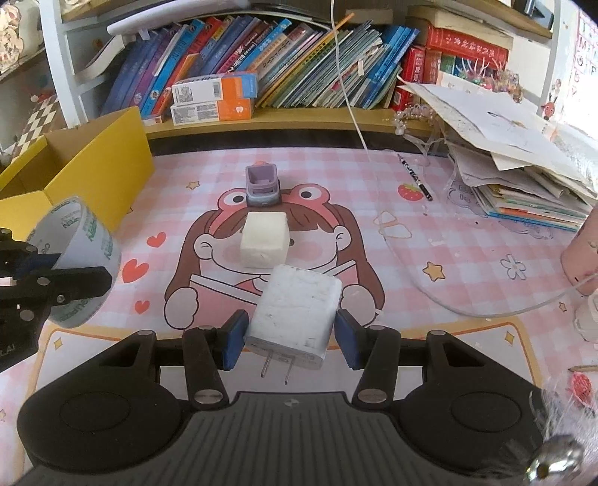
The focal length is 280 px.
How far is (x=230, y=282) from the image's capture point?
26.2 cm

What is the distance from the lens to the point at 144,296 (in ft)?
0.82

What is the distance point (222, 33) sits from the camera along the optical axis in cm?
37.1

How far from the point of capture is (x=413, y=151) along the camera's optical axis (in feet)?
1.59

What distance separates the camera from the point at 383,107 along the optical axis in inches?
19.12

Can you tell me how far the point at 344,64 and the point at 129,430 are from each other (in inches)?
21.17

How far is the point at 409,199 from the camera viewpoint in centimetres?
34.8

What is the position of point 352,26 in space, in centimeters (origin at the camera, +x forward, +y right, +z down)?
(36.2, 11.0, -38.6)

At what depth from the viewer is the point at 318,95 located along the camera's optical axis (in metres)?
0.46

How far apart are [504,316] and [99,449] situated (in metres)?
0.32

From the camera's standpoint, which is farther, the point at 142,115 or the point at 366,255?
the point at 142,115

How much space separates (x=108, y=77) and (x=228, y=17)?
282 millimetres

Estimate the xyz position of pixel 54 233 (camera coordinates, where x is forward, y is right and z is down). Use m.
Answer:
(0.159, -0.182, -0.012)

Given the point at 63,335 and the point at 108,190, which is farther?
the point at 108,190

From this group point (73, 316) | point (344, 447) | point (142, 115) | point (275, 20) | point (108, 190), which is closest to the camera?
point (344, 447)

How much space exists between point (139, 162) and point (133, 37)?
277 mm

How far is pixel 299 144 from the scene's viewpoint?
47.3 cm

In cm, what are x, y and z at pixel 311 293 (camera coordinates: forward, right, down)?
(14.2, 1.2, 2.3)

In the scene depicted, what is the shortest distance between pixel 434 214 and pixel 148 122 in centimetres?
52.1

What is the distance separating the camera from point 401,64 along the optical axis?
1.345 feet

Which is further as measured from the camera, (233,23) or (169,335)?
(233,23)

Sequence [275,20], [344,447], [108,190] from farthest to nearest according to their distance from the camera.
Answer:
[275,20]
[108,190]
[344,447]

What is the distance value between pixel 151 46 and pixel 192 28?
9.0cm
